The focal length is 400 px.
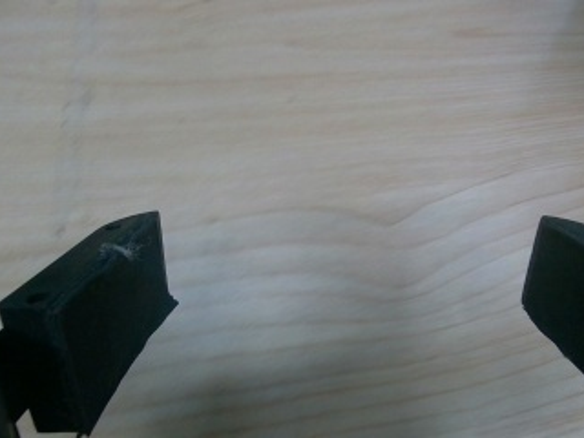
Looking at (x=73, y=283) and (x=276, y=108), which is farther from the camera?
(x=276, y=108)

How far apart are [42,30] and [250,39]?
0.105 m

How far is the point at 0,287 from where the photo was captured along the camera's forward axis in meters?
0.137

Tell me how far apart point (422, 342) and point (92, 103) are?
16.9 centimetres

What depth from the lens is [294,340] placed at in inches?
5.07

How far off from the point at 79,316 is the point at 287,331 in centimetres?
7.6

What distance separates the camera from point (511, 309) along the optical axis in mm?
133

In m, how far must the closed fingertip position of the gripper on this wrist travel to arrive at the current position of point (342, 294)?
0.030

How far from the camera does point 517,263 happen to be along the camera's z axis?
0.465 feet

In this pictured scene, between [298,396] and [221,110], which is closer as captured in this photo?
[298,396]

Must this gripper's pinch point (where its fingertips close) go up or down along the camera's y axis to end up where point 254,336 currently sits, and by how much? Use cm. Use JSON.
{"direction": "down", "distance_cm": 3.1}

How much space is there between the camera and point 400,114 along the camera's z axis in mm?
178

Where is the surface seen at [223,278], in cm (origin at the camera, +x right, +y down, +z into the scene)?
(-2.4, 2.1, 13.9)

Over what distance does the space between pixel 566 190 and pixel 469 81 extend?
0.229 feet

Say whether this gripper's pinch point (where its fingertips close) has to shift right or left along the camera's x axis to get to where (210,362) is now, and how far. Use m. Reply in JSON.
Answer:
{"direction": "left", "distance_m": 0.040}

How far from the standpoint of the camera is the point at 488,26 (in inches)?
8.36

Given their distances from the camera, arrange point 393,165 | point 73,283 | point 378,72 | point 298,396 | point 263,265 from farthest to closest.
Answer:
point 378,72 > point 393,165 > point 263,265 > point 298,396 > point 73,283

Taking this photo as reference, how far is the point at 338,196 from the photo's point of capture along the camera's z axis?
156mm

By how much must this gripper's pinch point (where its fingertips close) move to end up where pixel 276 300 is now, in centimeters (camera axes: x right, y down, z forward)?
(-2.0, 2.0, 2.2)

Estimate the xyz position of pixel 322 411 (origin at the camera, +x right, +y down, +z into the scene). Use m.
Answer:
(0.009, 0.058, 0.118)

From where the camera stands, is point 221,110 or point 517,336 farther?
point 221,110

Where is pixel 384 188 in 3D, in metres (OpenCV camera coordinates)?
(0.037, -0.012, 0.158)

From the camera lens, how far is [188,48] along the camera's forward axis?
198 millimetres

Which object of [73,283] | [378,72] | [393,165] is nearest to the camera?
[73,283]

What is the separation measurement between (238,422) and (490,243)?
0.108m

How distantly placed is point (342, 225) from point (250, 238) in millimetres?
34

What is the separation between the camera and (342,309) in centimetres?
13.4
